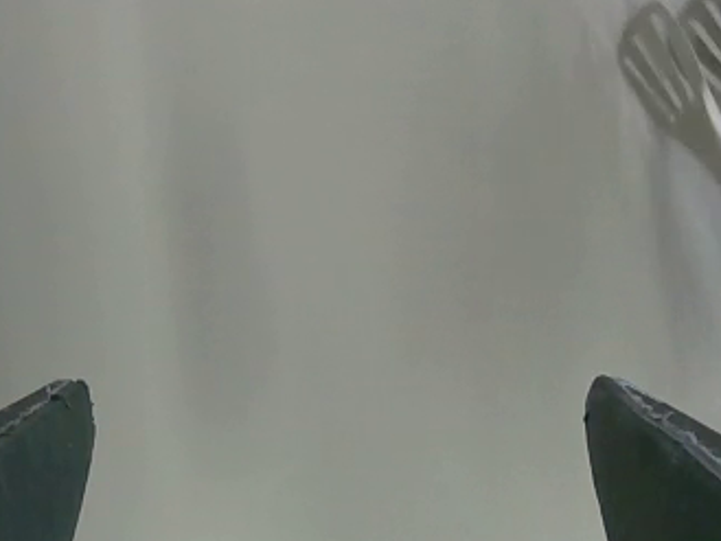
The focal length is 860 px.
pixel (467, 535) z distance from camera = 0.367 m.
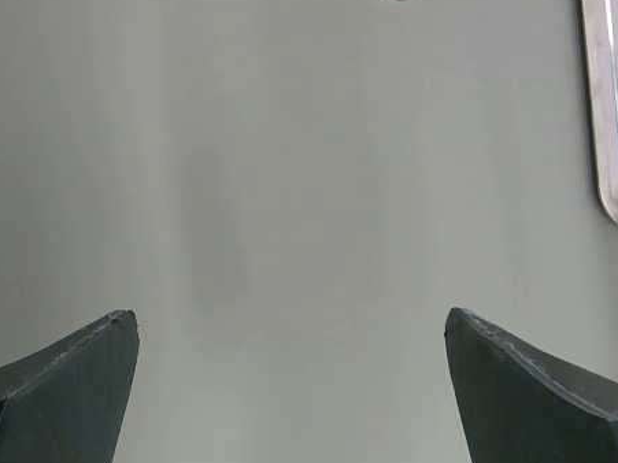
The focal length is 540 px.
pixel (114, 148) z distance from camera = 0.309 m.
